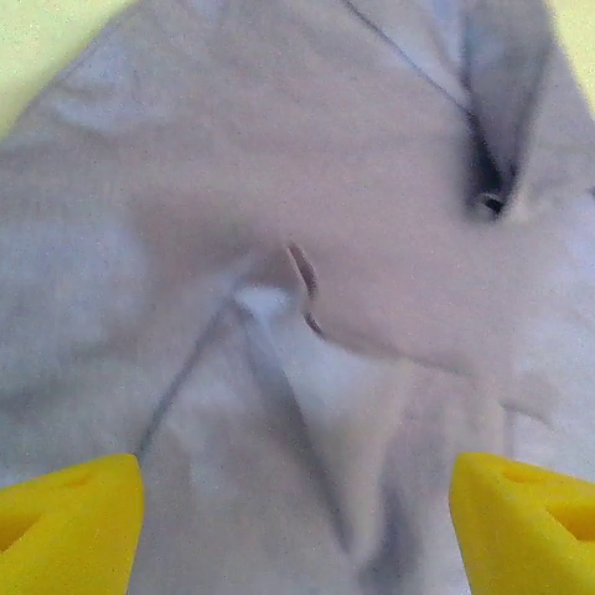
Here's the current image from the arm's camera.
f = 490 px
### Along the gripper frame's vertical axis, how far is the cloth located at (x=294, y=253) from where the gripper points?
21 millimetres up.

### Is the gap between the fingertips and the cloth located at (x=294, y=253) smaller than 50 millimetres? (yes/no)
No.

